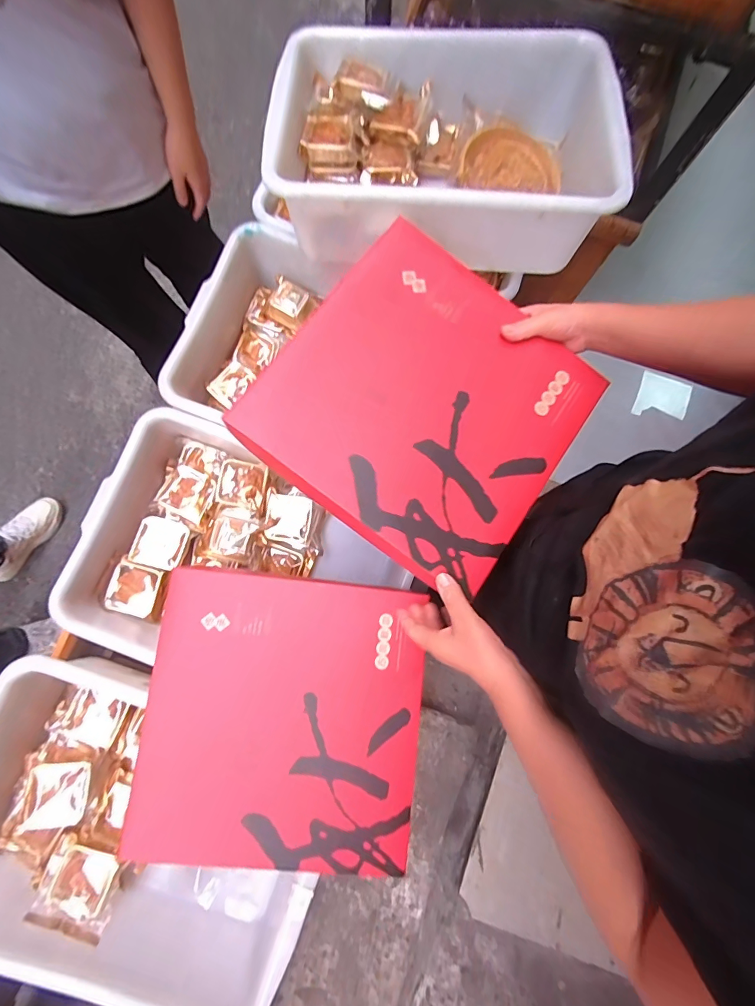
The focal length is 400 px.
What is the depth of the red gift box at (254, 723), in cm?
52.6
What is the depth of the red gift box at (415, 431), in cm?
48.9
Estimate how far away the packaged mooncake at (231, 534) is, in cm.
68.7
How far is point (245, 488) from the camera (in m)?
0.694
